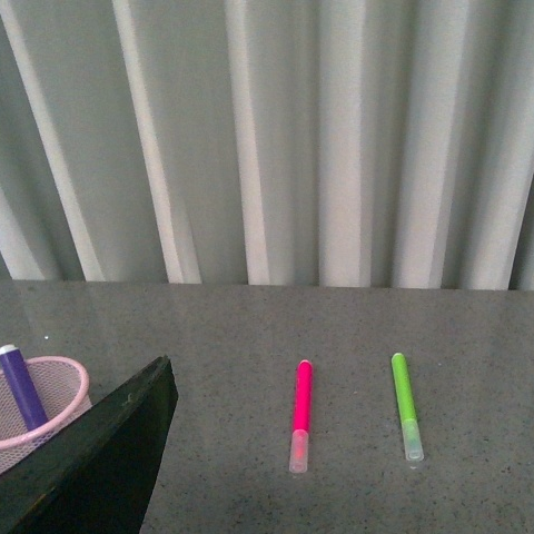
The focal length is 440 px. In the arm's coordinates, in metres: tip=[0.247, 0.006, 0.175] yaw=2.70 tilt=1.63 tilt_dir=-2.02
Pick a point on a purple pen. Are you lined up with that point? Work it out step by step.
Purple pen: pixel (12, 362)
Spot straight below the gripper: below the picture
Offset right in the picture: about -0.242 m
Offset up in the picture: about 0.189 m
Picture right, in the arm's axes = (cos(yaw), sin(yaw)) = (cos(2.70), sin(2.70)) = (-0.904, 0.427)
Picture up, in the arm's axes = (-sin(yaw), cos(yaw)) = (-0.427, -0.904)
Move = offset right * picture right + offset up * picture up = -0.242 * (-0.904, 0.427) + 0.189 * (-0.427, -0.904) = (0.138, -0.274) m
New position = tip + move = (0.247, 0.006) + (0.138, -0.274) = (0.385, -0.268) m
Length of the move = sqrt(0.138^2 + (-0.274)^2) = 0.307 m
Lined up (within 0.02 m)? 0.307 >= 0.02, so no
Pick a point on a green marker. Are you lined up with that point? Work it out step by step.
Green marker: pixel (407, 414)
Spot straight below the gripper: below the picture
Offset right in the picture: about 0.074 m
Offset up in the picture: about 0.234 m
Picture right, in the arm's axes = (cos(yaw), sin(yaw)) = (cos(2.70), sin(2.70)) = (-0.904, 0.427)
Picture up, in the arm's axes = (-sin(yaw), cos(yaw)) = (-0.427, -0.904)
Move = offset right * picture right + offset up * picture up = 0.074 * (-0.904, 0.427) + 0.234 * (-0.427, -0.904) = (-0.167, -0.180) m
New position = tip + move = (0.247, 0.006) + (-0.167, -0.180) = (0.080, -0.174) m
Length of the move = sqrt((-0.167)^2 + (-0.180)^2) = 0.246 m
Lined up (within 0.02 m)? 0.246 >= 0.02, so no
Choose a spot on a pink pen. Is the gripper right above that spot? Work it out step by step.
Pink pen: pixel (304, 383)
Spot straight below the gripper: below the picture
Offset right in the picture: about -0.025 m
Offset up in the picture: about 0.273 m
Picture right, in the arm's axes = (cos(yaw), sin(yaw)) = (cos(2.70), sin(2.70)) = (-0.904, 0.427)
Picture up, in the arm's axes = (-sin(yaw), cos(yaw)) = (-0.427, -0.904)
Move = offset right * picture right + offset up * picture up = -0.025 * (-0.904, 0.427) + 0.273 * (-0.427, -0.904) = (-0.094, -0.257) m
New position = tip + move = (0.247, 0.006) + (-0.094, -0.257) = (0.153, -0.251) m
Length of the move = sqrt((-0.094)^2 + (-0.257)^2) = 0.274 m
Lined up (within 0.02 m)? 0.274 >= 0.02, so no
